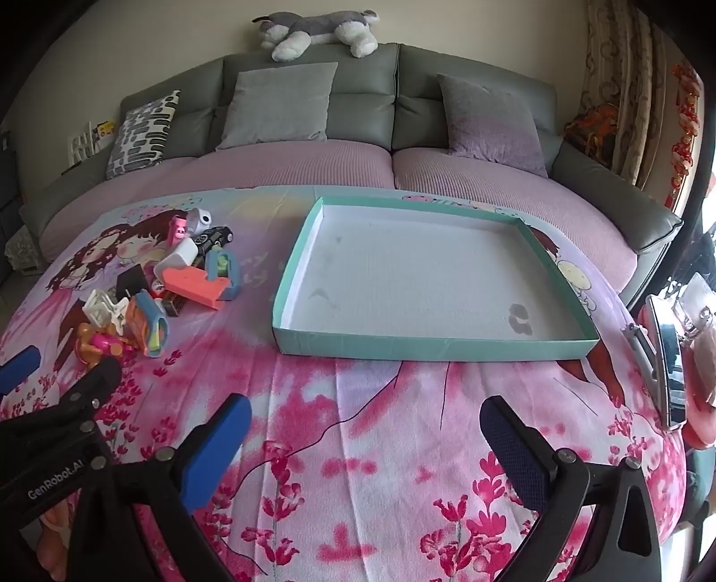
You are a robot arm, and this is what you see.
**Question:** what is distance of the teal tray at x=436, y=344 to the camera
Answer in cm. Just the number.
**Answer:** 19.2

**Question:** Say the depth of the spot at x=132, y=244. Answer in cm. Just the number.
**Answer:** 31.9

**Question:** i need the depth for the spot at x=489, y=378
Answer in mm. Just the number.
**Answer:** 200

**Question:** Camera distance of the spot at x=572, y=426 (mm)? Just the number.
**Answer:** 163

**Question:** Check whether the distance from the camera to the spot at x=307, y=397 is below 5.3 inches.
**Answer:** no

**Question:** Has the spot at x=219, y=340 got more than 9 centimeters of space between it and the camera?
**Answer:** yes

